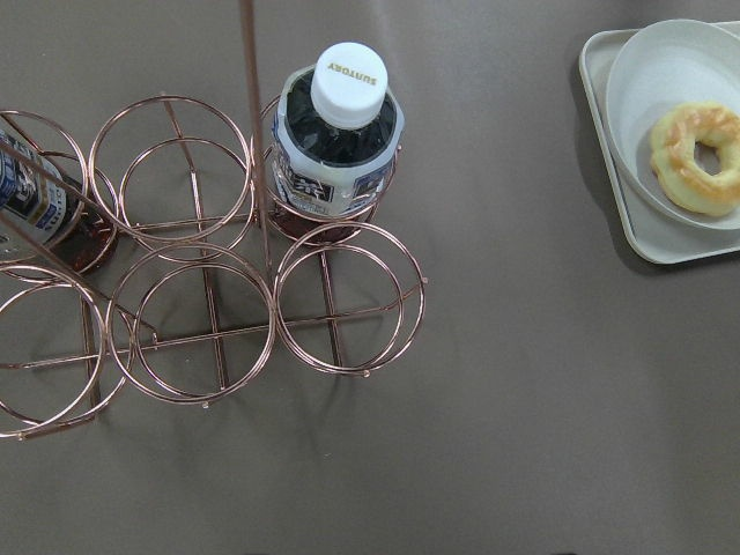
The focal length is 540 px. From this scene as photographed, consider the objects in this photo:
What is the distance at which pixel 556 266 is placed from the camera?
1.493 ft

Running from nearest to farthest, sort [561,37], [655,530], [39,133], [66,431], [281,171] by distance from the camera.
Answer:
[281,171] → [66,431] → [39,133] → [655,530] → [561,37]

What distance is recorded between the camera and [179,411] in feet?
1.259

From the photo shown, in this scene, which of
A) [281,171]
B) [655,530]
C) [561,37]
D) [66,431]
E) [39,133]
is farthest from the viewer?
[561,37]

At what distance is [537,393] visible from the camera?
1.419 feet

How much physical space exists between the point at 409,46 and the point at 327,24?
0.073 metres

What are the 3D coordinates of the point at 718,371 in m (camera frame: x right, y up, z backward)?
(0.302, -0.079, -0.465)

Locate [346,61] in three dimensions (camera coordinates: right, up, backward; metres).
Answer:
(-0.010, 0.087, -0.214)

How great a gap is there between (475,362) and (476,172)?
160mm

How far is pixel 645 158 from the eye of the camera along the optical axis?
1.575 ft

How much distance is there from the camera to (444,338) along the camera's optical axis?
428 millimetres

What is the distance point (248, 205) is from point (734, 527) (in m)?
0.477

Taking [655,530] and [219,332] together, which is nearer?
[219,332]

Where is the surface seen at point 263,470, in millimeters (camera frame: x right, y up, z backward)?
(-77, -136, -386)

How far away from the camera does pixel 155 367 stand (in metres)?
0.387

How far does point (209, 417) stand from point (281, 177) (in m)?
0.193

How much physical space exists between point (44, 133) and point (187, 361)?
7.92 inches

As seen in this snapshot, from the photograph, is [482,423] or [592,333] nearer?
[482,423]

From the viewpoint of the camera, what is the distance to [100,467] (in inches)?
14.50

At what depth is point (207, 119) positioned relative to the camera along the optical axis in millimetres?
424

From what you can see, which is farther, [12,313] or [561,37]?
[561,37]

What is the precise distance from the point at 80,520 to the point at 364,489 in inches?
7.66

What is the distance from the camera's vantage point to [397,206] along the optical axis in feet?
1.445
